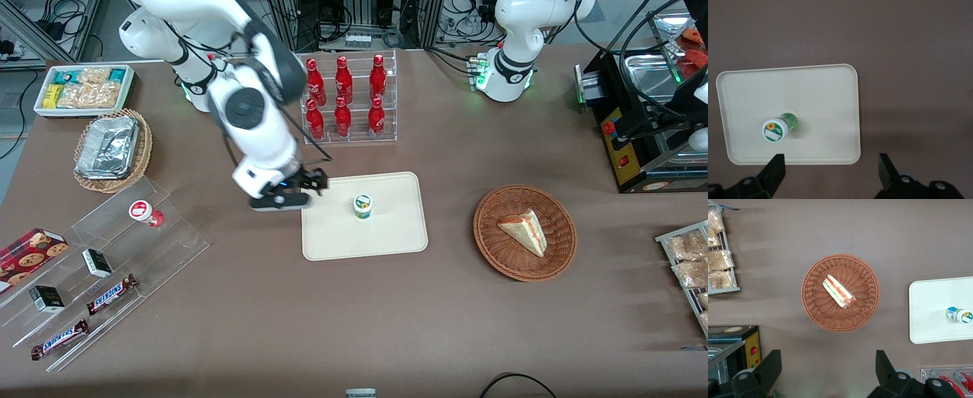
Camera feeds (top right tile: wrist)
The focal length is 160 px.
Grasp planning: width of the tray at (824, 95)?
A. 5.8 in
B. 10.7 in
B
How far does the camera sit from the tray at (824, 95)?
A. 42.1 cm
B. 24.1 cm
A
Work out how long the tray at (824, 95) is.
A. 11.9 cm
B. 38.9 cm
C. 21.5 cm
B
